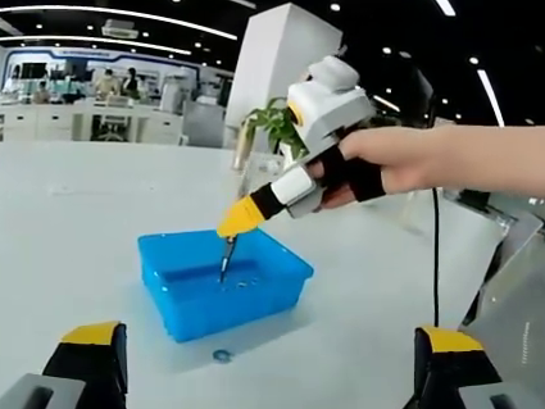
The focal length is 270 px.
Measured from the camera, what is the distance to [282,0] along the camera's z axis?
2.692 metres

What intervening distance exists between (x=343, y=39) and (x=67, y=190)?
12.593 feet

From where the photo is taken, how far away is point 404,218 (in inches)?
27.97

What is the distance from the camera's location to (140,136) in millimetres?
2564

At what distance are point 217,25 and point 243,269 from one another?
4.680 metres

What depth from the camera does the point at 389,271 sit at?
0.443m

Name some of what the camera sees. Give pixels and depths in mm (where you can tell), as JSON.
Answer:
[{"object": "white table", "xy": [3, 250]}, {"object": "blue container", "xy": [221, 280]}, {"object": "tweezers", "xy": [228, 255], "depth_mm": 262}]

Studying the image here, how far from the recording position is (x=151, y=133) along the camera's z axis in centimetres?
248.1

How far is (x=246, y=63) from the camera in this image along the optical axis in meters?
3.102

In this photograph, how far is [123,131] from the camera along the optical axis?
4012 mm

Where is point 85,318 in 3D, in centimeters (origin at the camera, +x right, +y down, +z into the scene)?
(-18.5, 11.4, 20.3)

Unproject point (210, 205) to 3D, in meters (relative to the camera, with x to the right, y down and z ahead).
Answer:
(-0.130, 0.003, 0.564)

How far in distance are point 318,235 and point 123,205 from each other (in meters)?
0.388

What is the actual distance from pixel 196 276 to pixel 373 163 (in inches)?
9.51

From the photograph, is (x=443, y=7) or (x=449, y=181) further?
(x=443, y=7)

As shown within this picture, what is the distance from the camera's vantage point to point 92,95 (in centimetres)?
375.5

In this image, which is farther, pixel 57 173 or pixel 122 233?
pixel 57 173

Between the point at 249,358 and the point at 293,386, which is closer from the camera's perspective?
the point at 293,386
